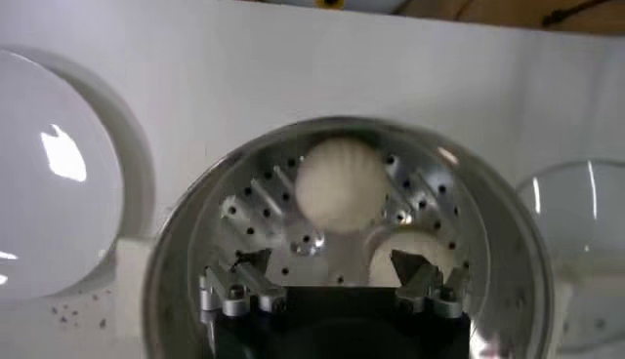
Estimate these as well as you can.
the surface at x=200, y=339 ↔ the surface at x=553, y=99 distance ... 50.9 cm
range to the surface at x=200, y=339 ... 29.9 cm
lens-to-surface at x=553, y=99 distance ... 41.9 cm
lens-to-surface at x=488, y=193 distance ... 23.8 cm
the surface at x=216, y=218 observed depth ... 28.6 cm
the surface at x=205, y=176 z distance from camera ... 20.7 cm
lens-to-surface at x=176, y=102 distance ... 41.0 cm
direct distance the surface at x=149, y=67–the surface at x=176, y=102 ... 5.3 cm
